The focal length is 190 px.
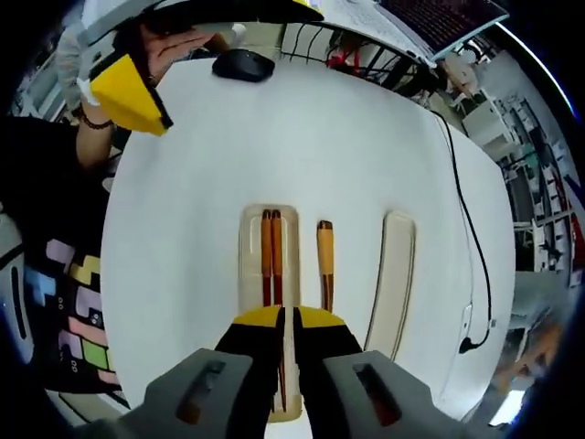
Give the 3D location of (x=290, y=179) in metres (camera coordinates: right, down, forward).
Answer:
(0.001, -0.042, 0.206)

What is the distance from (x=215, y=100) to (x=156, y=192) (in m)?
0.145

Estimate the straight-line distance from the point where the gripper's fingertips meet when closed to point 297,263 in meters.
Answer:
0.059

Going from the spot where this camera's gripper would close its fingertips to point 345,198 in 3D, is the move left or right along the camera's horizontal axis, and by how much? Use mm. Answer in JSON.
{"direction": "right", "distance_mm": 52}

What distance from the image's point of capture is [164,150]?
18.4 cm

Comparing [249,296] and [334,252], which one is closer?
[249,296]

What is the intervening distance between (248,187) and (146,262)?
135 mm

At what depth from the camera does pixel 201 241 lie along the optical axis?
17.3 centimetres

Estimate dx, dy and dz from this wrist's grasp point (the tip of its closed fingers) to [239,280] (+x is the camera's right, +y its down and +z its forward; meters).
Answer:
(-0.059, 0.003, 0.044)

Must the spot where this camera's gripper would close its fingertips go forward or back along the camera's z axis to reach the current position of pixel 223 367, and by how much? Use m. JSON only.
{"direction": "back", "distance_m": 0.077}

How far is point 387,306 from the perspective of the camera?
7.64 inches

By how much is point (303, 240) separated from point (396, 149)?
0.685ft

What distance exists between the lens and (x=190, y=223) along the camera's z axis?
0.174 m

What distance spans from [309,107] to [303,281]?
0.224m

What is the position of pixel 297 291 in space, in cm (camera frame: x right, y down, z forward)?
(0.8, 7.1, 18.0)

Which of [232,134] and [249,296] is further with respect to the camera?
[232,134]

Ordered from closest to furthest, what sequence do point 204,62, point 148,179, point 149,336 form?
point 149,336, point 148,179, point 204,62

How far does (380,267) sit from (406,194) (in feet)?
0.374

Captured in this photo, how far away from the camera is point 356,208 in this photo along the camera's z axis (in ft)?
0.704

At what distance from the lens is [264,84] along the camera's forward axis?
235mm

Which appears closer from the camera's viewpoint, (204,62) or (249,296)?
(249,296)

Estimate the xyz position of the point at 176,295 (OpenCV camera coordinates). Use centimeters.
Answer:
(-11.0, 7.6, 15.5)

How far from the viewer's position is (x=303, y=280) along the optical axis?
184mm

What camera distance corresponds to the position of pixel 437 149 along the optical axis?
11.36 inches

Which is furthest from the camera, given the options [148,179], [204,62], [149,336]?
[204,62]

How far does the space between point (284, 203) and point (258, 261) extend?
0.064m

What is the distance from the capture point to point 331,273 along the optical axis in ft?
0.611
